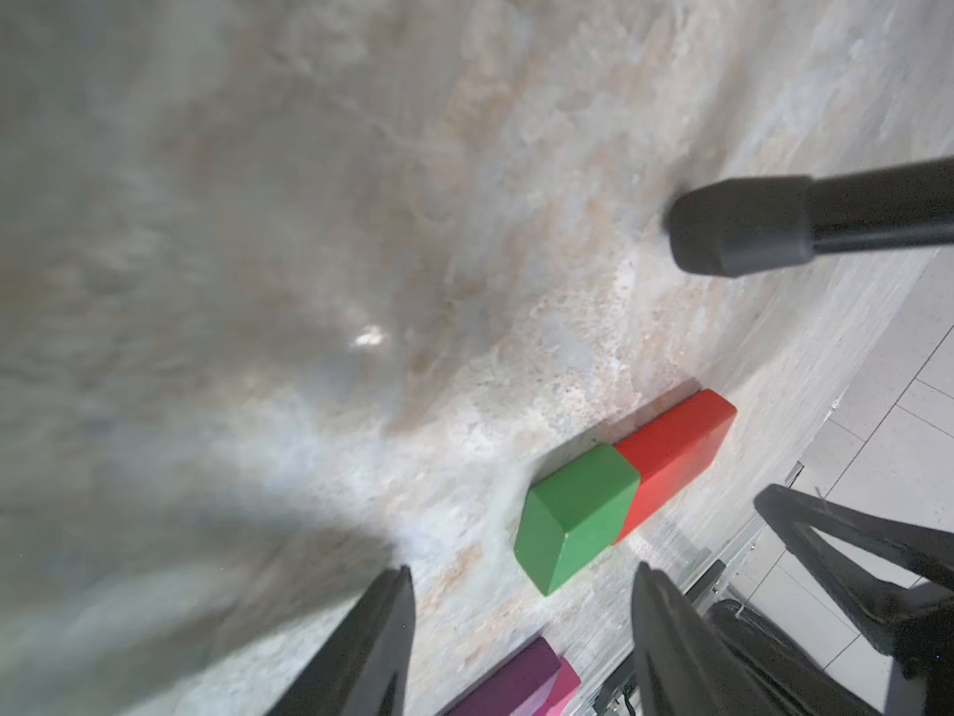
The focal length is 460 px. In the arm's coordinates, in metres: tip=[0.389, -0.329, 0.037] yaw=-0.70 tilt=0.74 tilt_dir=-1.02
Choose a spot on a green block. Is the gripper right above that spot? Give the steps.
Green block: pixel (573, 518)
Where the gripper would land: (472, 514)
Gap right in the picture ≈ 0.019 m
Gap up in the picture ≈ -0.006 m
Picture right, in the arm's axes = (cos(yaw), sin(yaw)) = (cos(-0.70), sin(-0.70)) = (0.765, -0.644)
Picture up, in the arm's axes = (-sin(yaw), cos(yaw)) = (0.644, 0.765)
Move = gap right · picture right + gap up · picture up = 0.019 · (0.765, -0.644) + (-0.006) · (0.644, 0.765) = (0.011, -0.017) m
Goal = tip + move = (0.389, -0.329) + (0.011, -0.017) = (0.400, -0.346) m
Length of the move = √(0.011² + (-0.017)²) = 0.02025 m
Lined up (within 0.02 m)? 0.02025 ≥ 0.02, so no
